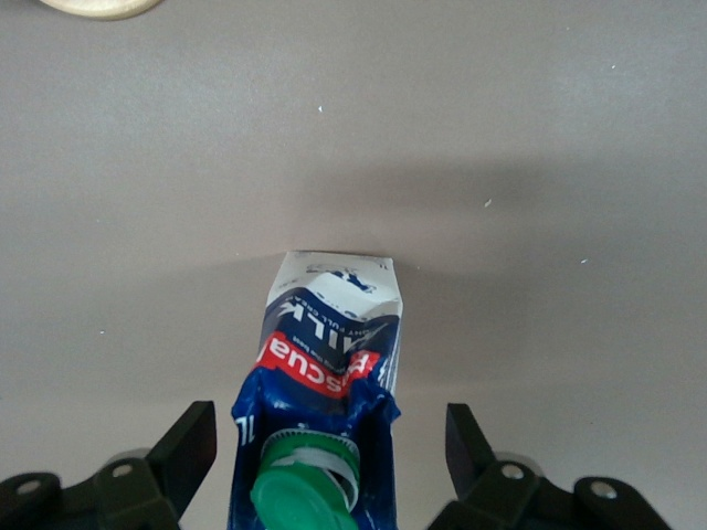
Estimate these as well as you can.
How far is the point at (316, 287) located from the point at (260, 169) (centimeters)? Roughly 12.4 centimeters in a straight line.
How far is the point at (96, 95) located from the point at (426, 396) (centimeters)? Roughly 31.6 centimeters in a straight line.
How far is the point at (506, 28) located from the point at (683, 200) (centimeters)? Roughly 17.4 centimeters in a straight line.
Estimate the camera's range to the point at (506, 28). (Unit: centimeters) Depth: 26.6 centimeters.
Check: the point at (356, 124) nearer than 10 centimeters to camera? no
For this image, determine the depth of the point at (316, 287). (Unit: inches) That's 7.9 inches.
